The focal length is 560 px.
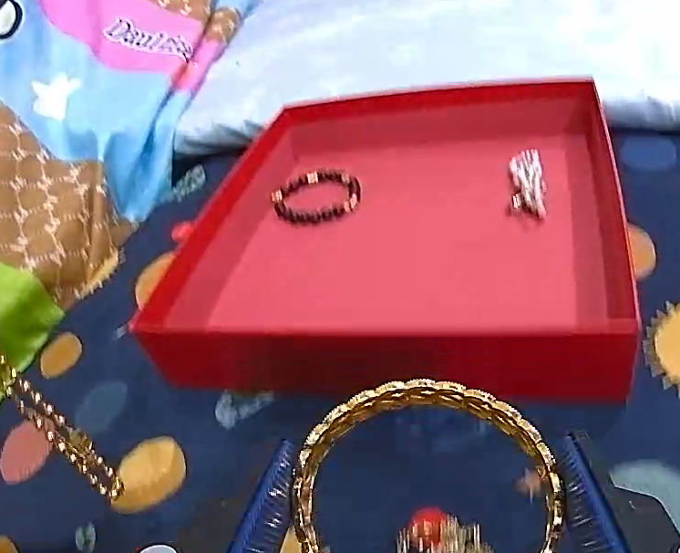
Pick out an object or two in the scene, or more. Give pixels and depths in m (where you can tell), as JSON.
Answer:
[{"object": "chain", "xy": [59, 432]}, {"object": "tray", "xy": [387, 368], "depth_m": 0.240}, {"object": "wide gold bangle", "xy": [325, 543]}, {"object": "dark bead bracelet", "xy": [318, 199]}, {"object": "light blue blanket", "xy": [654, 4], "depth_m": 0.490}]

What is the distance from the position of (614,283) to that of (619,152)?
0.156m

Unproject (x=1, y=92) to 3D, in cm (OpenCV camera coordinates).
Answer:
(-33.4, -17.8, 45.7)

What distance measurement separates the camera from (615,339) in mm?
194

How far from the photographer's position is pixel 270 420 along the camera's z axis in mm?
270

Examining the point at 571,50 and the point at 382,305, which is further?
the point at 571,50

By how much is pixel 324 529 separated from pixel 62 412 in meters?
0.199

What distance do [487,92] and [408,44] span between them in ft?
0.523

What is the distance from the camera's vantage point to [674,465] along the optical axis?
190 millimetres

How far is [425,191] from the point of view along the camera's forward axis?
379 millimetres

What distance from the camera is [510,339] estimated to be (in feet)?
0.683

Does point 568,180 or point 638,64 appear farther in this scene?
point 638,64

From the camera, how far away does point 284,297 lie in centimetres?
33.7

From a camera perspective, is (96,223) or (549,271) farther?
(96,223)

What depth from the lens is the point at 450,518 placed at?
208mm

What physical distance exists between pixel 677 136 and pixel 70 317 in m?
0.473

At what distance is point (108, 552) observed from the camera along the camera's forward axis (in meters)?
0.236

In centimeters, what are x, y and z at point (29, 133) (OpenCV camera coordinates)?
(-29.9, -13.6, 46.8)
